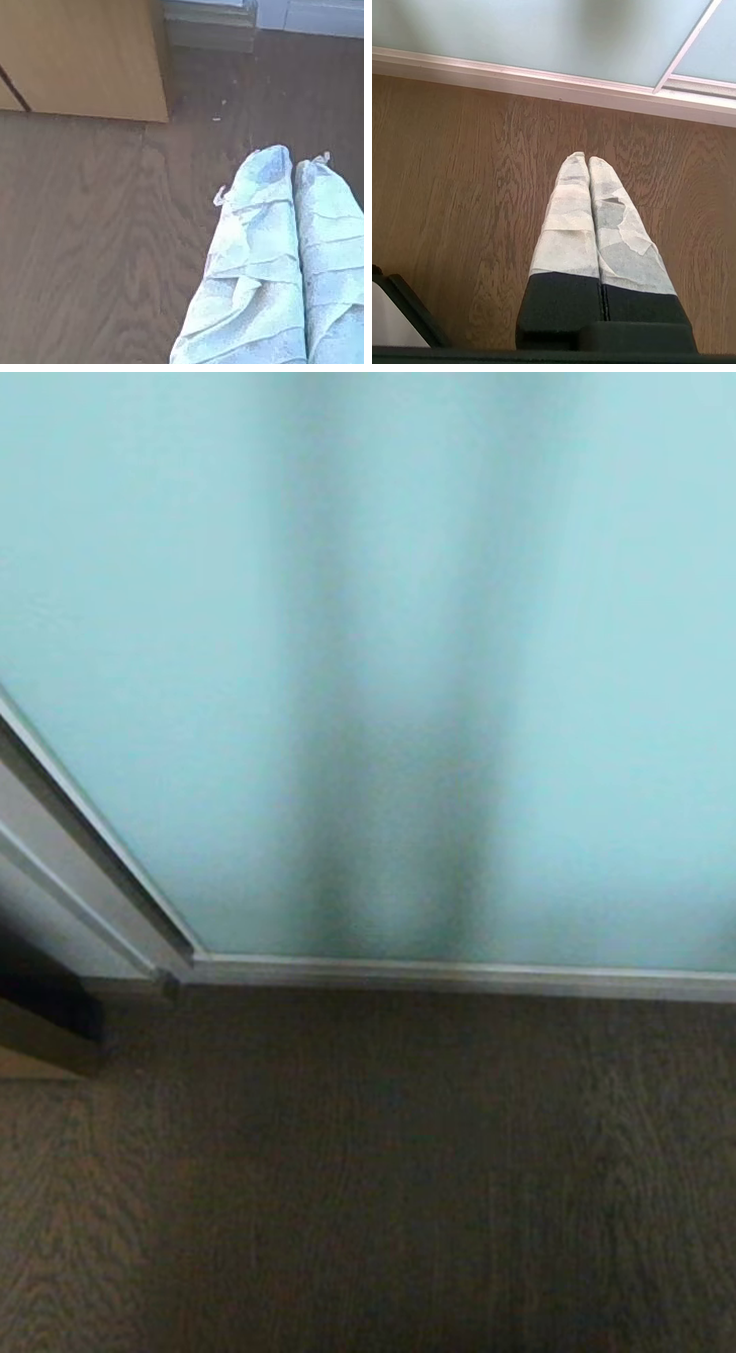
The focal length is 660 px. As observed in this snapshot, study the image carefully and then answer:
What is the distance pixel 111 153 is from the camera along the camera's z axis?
0.758 meters

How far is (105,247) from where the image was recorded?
2.389ft

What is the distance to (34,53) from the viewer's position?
61.5 cm

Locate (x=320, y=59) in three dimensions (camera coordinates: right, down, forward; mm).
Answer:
(166, -146, 784)

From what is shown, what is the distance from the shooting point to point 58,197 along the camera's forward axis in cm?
74.6

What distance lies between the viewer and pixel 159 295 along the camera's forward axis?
2.331 feet

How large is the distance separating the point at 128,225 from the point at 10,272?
13.6 cm

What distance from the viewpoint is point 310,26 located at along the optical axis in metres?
0.782

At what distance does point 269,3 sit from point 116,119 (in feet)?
0.711

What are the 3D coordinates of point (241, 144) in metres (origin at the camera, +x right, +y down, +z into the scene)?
(0.068, -0.043, 0.755)

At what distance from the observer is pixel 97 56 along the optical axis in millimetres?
606

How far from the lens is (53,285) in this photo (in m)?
0.718

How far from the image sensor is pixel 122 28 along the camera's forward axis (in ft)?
1.814

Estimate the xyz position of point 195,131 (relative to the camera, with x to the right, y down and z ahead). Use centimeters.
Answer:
(1.7, -5.7, 76.3)
